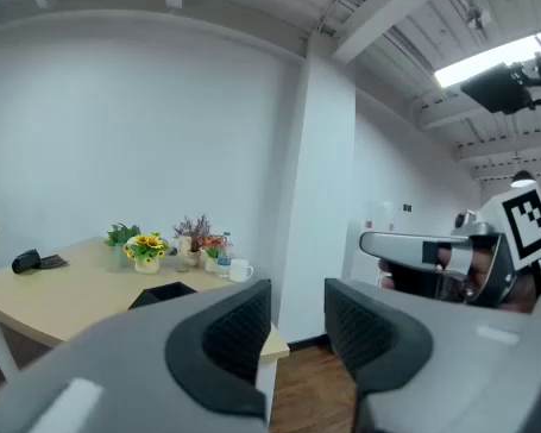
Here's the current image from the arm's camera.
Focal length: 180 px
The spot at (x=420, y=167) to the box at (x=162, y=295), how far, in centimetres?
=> The direct distance between the spot at (x=420, y=167) and the box at (x=162, y=295) works out to 324.4 centimetres.
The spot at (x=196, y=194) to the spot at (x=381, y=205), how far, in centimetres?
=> The direct distance between the spot at (x=196, y=194) and the spot at (x=381, y=205) works out to 147.2 centimetres.
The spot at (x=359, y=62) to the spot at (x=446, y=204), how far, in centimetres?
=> The direct distance between the spot at (x=359, y=62) and the spot at (x=446, y=204) works out to 308.3 centimetres.
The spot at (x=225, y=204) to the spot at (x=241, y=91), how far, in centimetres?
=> The direct distance between the spot at (x=225, y=204) and the spot at (x=241, y=91) works out to 94.3 centimetres.
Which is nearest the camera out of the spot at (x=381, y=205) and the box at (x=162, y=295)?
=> Of the spot at (x=381, y=205) and the box at (x=162, y=295), nearest the camera position is the box at (x=162, y=295).
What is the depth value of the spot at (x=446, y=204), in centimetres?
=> In camera coordinates, the spot at (x=446, y=204) has a depth of 251.9 centimetres.
